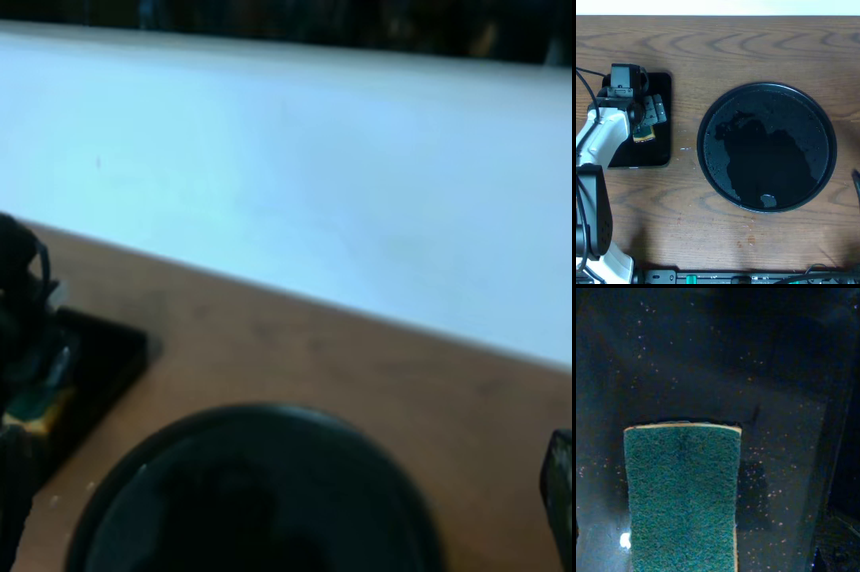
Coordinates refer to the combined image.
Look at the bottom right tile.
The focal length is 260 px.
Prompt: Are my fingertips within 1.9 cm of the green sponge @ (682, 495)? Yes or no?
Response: no

